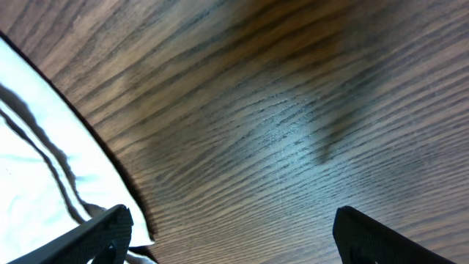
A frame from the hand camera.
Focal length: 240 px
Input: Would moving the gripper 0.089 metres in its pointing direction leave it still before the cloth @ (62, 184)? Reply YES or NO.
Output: NO
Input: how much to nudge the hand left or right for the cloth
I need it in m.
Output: 0.10 metres left
